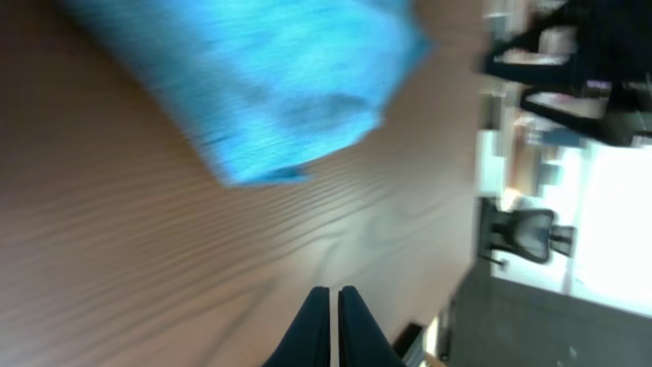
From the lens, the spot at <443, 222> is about 57cm away.
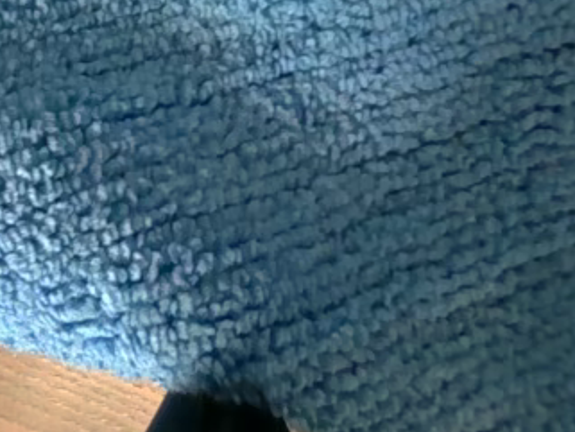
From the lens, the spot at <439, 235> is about 8cm away.
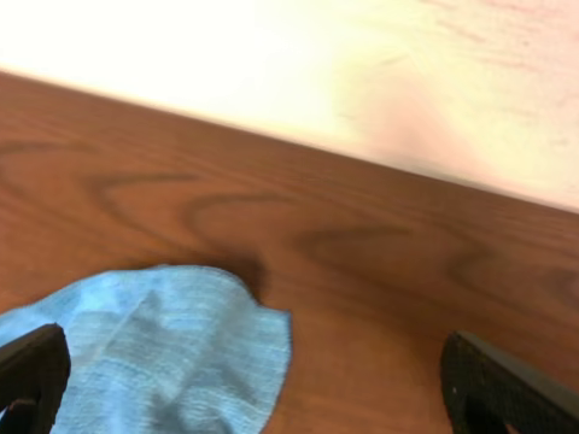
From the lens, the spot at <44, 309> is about 28cm away.
